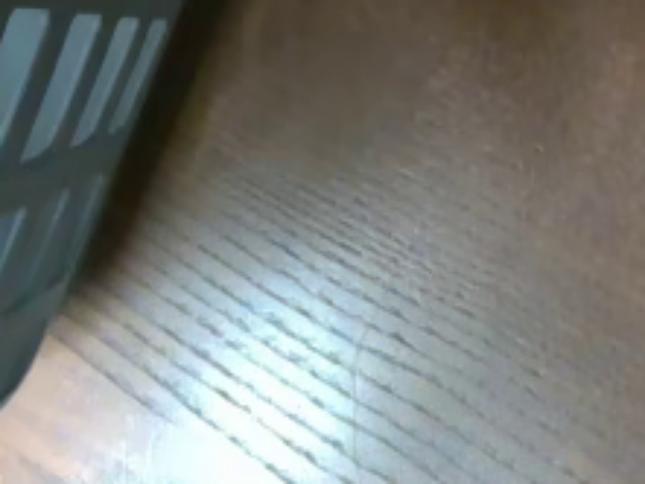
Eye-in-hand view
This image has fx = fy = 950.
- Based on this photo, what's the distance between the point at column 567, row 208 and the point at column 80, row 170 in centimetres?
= 11.9
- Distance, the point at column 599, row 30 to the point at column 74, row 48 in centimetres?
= 13.2
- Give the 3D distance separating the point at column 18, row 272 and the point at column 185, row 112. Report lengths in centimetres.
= 8.5
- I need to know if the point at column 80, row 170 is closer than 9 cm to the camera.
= nope
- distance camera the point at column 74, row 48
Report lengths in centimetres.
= 15.4
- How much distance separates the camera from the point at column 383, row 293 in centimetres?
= 25.0
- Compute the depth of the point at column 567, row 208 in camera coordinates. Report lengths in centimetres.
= 23.8
